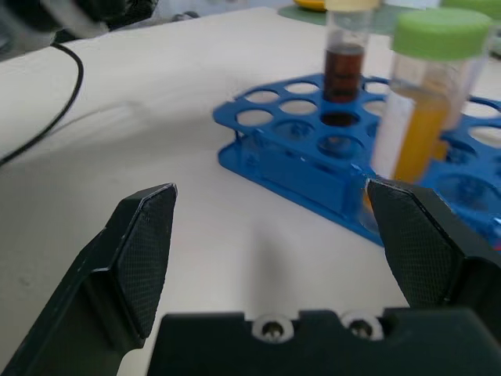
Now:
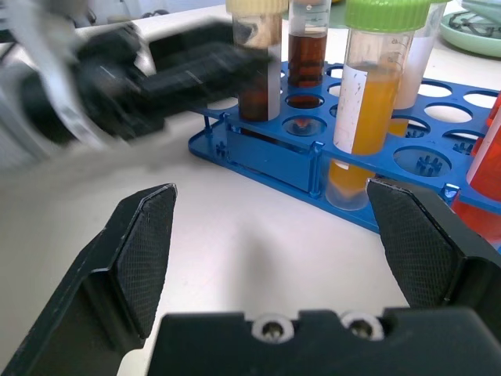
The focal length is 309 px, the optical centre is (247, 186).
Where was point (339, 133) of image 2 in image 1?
[377, 157]
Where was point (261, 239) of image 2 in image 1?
[290, 261]
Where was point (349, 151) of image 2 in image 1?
[387, 176]
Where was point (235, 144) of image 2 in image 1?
[265, 160]
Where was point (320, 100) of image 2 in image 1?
[356, 118]
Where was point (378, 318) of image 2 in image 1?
on the gripper
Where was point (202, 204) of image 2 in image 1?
[230, 220]
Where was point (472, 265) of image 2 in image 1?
on the gripper
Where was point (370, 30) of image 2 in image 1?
[418, 55]
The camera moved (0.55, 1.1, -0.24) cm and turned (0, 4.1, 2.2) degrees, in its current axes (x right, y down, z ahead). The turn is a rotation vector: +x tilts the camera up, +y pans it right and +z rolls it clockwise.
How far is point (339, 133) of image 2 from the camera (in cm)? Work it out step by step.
Same point in image 1: (377, 157)
Lens distortion: small
Without the rotation = (377, 157) rotated by (0, -4.1, -2.2) degrees = (351, 153)
Parallax in y = 153 - 133 = 20 px
Pixels from centre = 153 - 186 = -33 px
Depth = (focal length * move down - pixels from centre * move ahead) / parallax = (309 * 1.1 - (-33) * (-0.24)) / 20 = (339.9 - 7.92) / 20 = 331.98 / 20 = 16.6 cm
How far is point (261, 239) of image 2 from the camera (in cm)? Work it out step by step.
Same point in image 1: (290, 261)
Lens distortion: small
Without the rotation = (290, 261) rotated by (0, -4.1, -2.2) degrees = (270, 259)
Parallax in y = 259 - 239 = 20 px
Pixels from centre = 259 - 186 = 73 px
Depth = (focal length * move down - pixels from centre * move ahead) / parallax = (309 * 1.1 - 73 * (-0.24)) / 20 = (339.9 - (-17.52)) / 20 = 357.42 / 20 = 17.9 cm
